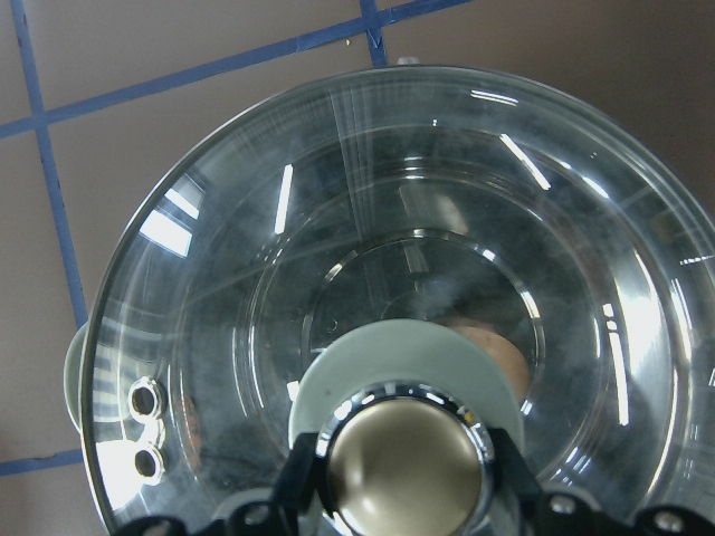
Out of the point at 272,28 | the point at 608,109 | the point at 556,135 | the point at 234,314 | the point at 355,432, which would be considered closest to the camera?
the point at 355,432

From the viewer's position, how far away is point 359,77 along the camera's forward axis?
194 mm

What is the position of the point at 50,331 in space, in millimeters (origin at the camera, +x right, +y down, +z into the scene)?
(-221, 47, 363)

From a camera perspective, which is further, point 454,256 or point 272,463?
point 454,256

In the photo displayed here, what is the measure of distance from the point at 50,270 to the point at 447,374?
324 mm

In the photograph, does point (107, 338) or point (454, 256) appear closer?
point (107, 338)

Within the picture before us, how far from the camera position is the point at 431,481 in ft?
0.43

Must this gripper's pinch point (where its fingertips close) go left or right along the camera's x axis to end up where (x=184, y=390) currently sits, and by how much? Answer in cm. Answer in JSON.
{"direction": "left", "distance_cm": 9.1}

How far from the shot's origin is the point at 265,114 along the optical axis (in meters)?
0.20

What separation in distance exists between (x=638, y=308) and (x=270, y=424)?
172 millimetres

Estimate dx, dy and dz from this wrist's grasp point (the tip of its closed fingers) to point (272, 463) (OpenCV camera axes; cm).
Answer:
(-5.3, 3.0, 7.4)

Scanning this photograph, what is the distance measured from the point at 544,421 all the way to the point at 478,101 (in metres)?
0.16

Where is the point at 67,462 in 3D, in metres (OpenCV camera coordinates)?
(-0.209, 0.140, 0.362)

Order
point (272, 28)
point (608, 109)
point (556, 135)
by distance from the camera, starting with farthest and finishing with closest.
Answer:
point (272, 28) > point (608, 109) > point (556, 135)

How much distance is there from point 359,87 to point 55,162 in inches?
10.67

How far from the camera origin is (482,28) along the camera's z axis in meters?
0.32

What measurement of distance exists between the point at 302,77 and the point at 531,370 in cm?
22.8

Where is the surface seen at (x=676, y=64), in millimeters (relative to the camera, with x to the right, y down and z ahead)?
(185, -119, 305)

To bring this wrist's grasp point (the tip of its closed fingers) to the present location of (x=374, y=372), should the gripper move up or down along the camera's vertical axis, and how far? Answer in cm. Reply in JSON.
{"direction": "up", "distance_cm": 2.8}

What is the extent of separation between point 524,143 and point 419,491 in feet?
0.45

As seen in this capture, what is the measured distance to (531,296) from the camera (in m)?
0.26

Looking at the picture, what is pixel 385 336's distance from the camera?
15.8cm

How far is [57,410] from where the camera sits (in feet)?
1.19

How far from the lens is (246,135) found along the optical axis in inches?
8.04

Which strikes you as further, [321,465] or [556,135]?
[556,135]

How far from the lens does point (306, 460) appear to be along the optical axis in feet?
0.44

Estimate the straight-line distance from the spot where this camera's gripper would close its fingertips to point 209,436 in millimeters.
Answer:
109
